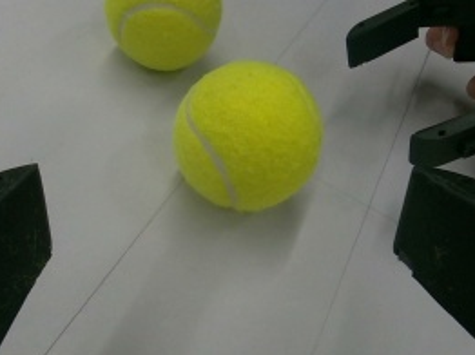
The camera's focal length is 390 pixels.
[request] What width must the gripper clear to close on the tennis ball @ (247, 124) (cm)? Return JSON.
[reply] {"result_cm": 6.3}
